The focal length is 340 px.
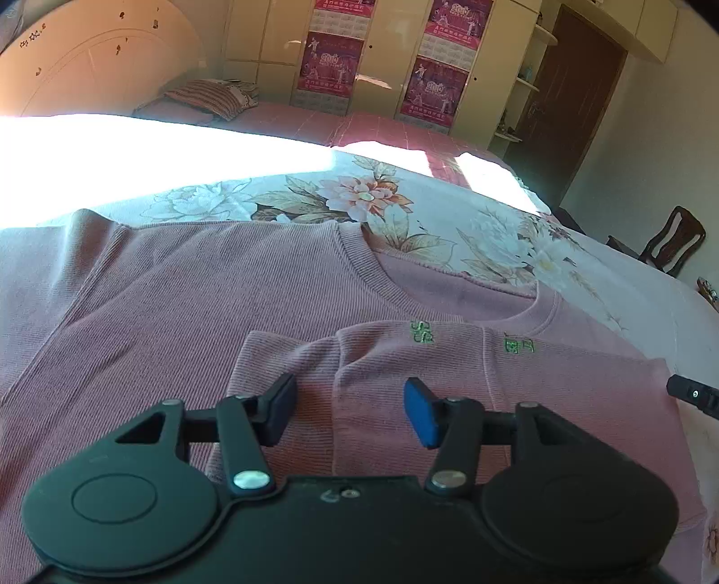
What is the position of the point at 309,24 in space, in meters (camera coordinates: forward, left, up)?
(1.628, 0.285, 1.872)

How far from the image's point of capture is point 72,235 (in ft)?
0.58

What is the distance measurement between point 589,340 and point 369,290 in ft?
0.66

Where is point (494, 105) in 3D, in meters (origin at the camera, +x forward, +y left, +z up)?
(1.969, -1.039, 1.462)

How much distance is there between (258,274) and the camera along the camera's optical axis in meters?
0.21

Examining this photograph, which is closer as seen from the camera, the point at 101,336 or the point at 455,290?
the point at 101,336

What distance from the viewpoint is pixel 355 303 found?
0.692ft

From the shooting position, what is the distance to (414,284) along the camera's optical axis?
0.24 m

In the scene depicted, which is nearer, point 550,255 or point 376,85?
point 550,255

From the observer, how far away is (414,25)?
1.61 meters

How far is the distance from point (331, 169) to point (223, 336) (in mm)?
253

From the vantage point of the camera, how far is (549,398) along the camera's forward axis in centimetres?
18.8

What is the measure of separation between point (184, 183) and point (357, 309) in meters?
0.22

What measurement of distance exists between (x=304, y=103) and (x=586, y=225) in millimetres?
2691

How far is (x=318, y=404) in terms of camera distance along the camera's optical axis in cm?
15.8

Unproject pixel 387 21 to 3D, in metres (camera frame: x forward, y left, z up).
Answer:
(1.605, -0.230, 1.866)

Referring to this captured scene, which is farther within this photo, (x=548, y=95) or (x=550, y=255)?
(x=548, y=95)

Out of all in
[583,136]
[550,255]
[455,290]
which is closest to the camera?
[455,290]

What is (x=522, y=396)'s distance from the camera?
183 millimetres

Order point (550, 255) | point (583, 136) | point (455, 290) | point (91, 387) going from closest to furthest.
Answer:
1. point (91, 387)
2. point (455, 290)
3. point (550, 255)
4. point (583, 136)

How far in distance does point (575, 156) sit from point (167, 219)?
3510 mm

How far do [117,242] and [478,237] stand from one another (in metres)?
0.32

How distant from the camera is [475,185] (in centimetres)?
113.7
